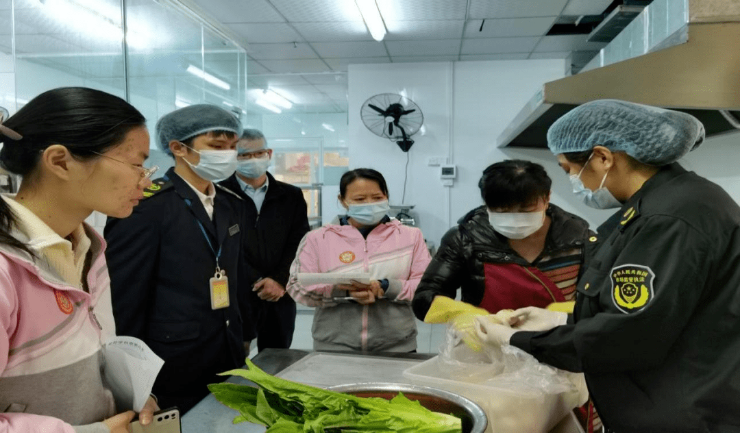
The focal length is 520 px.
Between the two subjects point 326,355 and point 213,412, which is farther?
point 326,355

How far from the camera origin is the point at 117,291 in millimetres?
1447

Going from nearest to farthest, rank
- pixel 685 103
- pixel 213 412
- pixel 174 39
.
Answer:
1. pixel 213 412
2. pixel 685 103
3. pixel 174 39

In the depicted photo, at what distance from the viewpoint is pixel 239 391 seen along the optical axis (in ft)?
2.70

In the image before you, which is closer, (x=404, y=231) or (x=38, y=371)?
(x=38, y=371)

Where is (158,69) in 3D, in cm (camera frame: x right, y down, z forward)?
(-134, -93, 330)

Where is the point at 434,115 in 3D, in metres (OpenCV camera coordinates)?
(0.66, -1.04, 5.34)

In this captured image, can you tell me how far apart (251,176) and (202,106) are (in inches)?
34.9

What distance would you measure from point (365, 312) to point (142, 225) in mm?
810

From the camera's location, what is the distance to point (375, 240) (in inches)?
79.4

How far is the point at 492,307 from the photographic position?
169cm

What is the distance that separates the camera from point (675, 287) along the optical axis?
3.25ft

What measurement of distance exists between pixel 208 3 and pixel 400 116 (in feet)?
6.81

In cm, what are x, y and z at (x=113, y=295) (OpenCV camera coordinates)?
(-71, 22, 144)

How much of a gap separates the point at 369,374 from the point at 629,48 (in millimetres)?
2016

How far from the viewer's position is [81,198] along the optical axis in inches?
37.0

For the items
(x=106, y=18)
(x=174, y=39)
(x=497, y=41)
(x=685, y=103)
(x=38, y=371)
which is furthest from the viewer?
(x=497, y=41)

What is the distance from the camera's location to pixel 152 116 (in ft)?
10.5

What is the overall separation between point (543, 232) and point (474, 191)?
364 centimetres

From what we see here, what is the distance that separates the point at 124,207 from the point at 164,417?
0.42 metres

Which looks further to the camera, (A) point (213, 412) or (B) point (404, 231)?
(B) point (404, 231)

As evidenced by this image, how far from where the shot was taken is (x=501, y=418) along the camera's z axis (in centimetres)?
98

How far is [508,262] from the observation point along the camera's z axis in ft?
5.47
